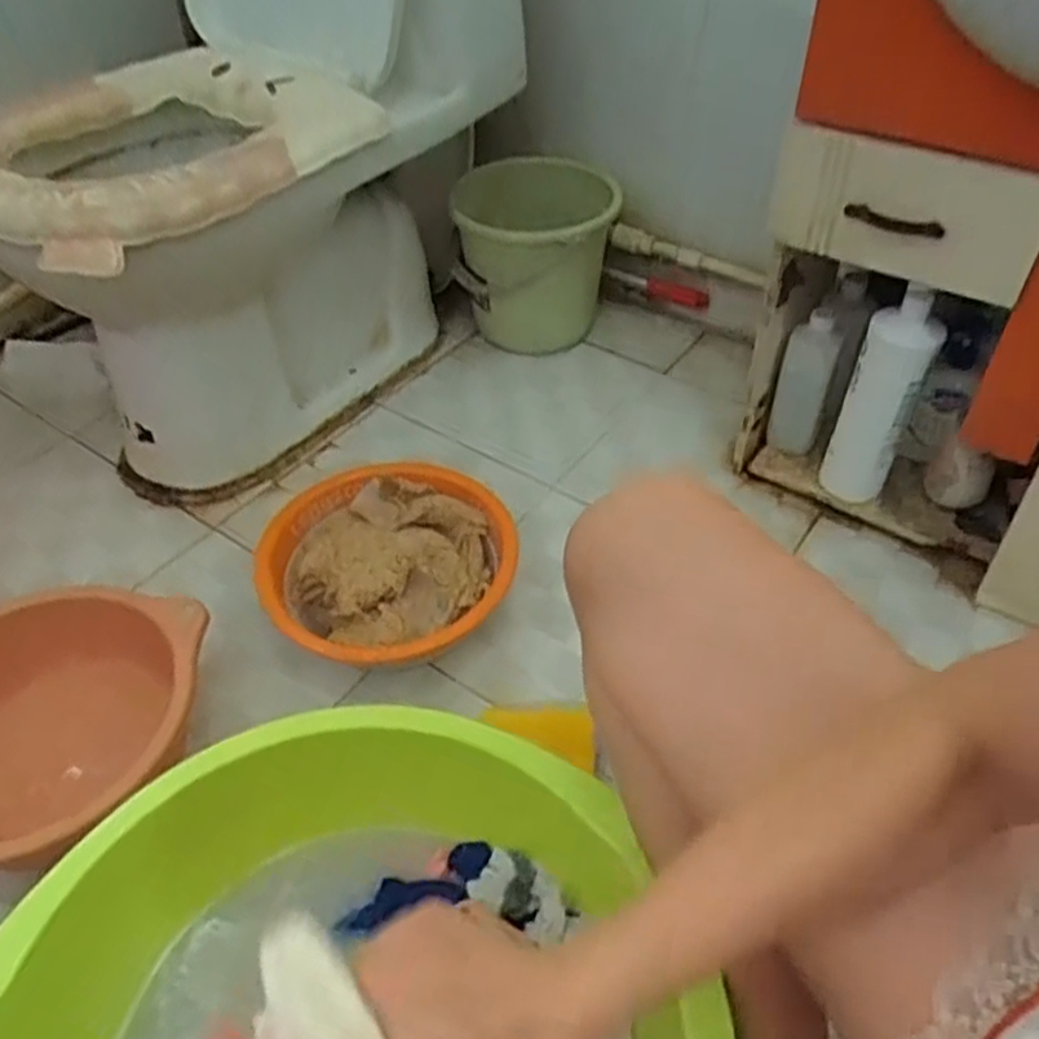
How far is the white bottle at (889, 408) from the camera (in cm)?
93.0
